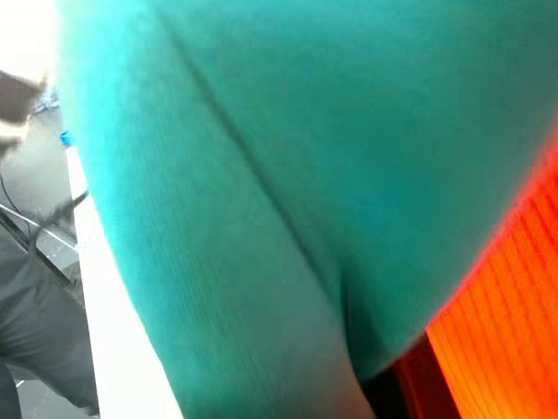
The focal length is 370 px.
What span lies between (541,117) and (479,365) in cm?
9.4

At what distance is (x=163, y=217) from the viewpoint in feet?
0.177

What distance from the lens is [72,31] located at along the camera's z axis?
0.061 meters

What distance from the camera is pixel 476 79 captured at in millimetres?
54

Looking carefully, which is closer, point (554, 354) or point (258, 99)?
point (258, 99)

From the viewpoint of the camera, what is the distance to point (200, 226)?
0.053 m

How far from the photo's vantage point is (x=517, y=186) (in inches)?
2.38

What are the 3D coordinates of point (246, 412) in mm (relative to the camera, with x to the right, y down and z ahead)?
(-5, 30, 54)

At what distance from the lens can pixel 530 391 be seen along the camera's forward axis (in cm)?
11.1

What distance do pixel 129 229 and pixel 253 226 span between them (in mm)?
19

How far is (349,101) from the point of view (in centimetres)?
5.5

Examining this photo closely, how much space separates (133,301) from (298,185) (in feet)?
0.108

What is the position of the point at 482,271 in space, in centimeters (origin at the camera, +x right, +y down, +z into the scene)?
(6.2, 1.9, 11.0)

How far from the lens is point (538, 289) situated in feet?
0.324

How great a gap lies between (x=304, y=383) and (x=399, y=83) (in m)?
0.047

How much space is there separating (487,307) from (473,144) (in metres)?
0.076

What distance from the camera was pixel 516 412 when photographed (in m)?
0.118

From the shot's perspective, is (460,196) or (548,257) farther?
(548,257)

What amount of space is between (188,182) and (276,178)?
1.3cm

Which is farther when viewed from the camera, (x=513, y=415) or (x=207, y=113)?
(x=513, y=415)

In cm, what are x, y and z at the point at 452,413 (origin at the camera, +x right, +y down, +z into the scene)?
(3.0, 3.6, 6.3)
